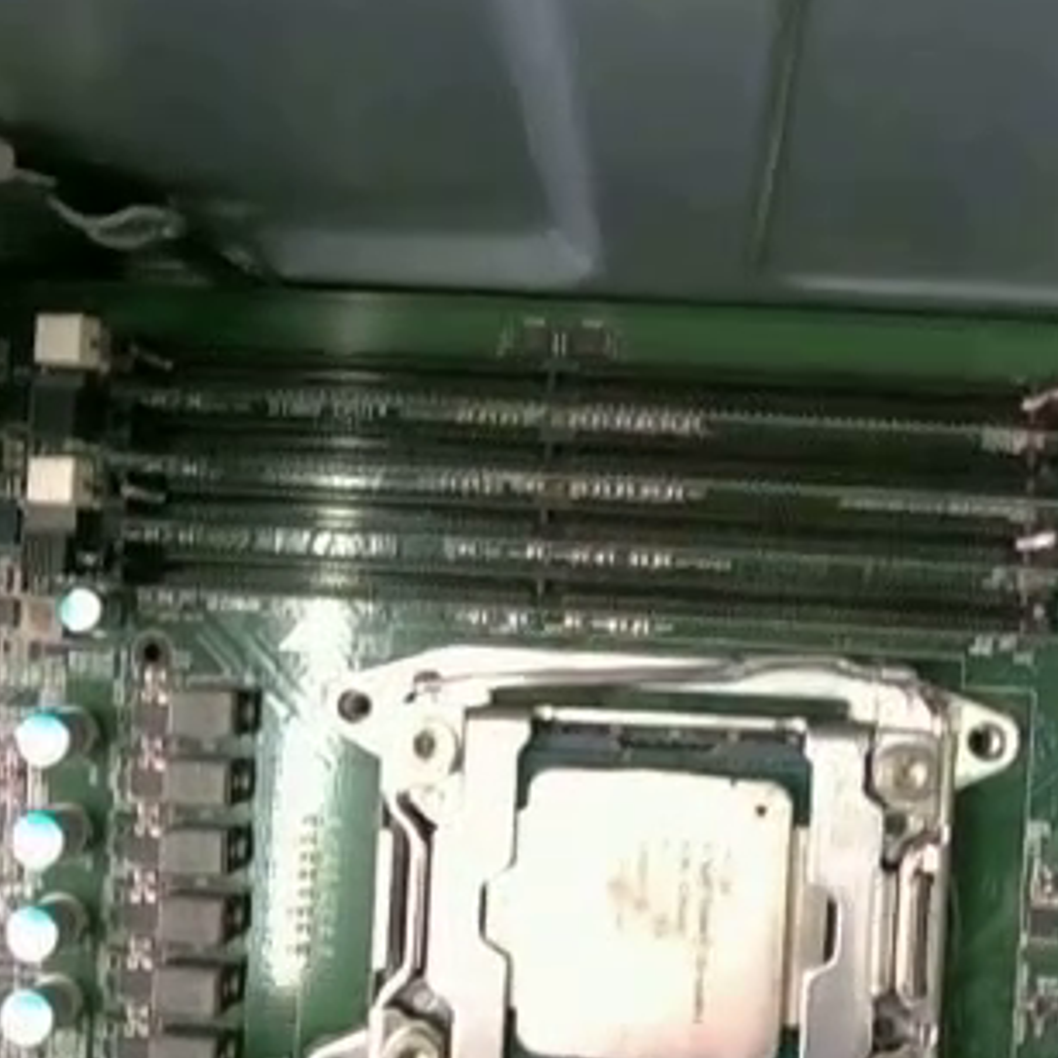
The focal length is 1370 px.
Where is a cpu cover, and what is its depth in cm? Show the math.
Location: (911, 925)
Opposite edges: (377, 898), (941, 933)
Size in pixels = √((941 − 377)² + (933 − 898)²) = 565 px
Real size ≈ 8.2 cm
Distance = focal length × real size ÷ size in pixels = 1370 × 8.2 ÷ 565 = 19.9 cm
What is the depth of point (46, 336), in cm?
19.1
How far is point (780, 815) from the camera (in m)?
0.195
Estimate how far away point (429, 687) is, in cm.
20.3
